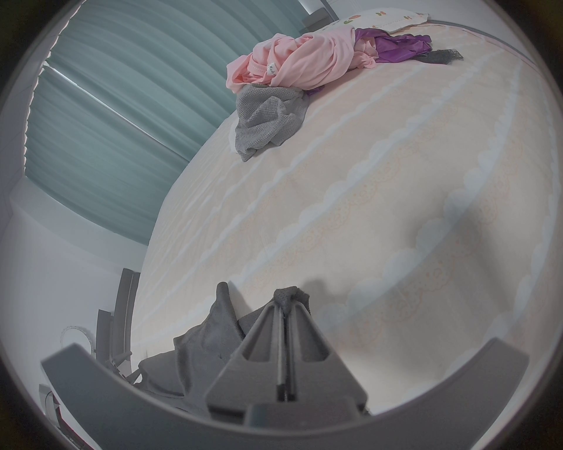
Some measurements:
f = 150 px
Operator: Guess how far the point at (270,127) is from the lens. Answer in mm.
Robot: approx. 212 mm
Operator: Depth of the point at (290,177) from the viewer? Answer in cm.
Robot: approx. 17.2 cm
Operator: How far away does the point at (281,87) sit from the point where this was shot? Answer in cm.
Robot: approx. 19.7 cm
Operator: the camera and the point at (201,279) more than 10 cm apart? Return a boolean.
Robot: true
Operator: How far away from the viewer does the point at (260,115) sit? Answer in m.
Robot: approx. 0.216 m
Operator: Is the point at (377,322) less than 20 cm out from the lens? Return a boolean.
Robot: true
